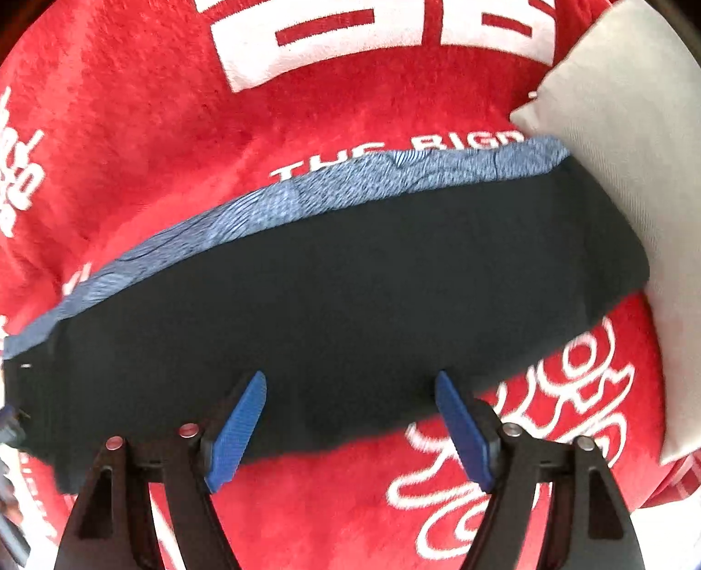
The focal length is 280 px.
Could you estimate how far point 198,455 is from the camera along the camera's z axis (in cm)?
6.2

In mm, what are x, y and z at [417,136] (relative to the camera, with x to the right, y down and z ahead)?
(55, -123, 206)

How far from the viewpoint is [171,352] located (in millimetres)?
151

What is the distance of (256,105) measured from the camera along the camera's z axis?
184 millimetres

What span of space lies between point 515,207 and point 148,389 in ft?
0.905

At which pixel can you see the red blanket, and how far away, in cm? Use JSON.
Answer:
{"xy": [173, 125], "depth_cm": 16.7}

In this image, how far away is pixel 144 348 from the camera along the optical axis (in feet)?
0.505

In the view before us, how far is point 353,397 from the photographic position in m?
0.134

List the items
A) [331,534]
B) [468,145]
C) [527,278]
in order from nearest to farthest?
[331,534] < [527,278] < [468,145]

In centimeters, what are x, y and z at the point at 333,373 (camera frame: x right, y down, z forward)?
(-0.9, 4.5, 13.9)

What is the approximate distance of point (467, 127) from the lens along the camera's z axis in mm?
208

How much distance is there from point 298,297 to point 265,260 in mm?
32

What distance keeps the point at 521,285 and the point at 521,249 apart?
0.95 inches

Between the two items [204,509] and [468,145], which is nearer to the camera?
[204,509]

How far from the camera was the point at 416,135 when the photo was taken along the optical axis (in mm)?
207

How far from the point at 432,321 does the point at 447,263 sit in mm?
35

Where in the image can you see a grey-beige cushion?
(641,171)

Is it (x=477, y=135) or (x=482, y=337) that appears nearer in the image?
(x=482, y=337)

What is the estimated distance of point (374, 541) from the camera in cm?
10.8
